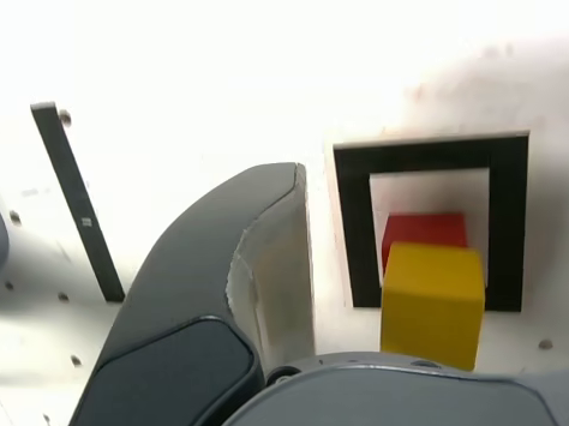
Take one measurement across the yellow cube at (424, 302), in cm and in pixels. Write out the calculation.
True span ~ 4.0 cm
Edge pixels: (382, 297), (483, 311)
Span in pixels = sqrt((483 - 382)**2 + (311 - 297)**2) = 102 px
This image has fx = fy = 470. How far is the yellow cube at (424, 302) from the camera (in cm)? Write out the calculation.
Distance from the camera = focal length * true span / span in pixels = 470 * 4.0 / 102 = 18.4 cm
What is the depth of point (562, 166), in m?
0.229
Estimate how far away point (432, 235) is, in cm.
23.5
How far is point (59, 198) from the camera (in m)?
0.321
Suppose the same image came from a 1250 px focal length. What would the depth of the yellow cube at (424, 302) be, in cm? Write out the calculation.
Distance from the camera = focal length * true span / span in pixels = 1250 * 4.0 / 102 = 49.0 cm
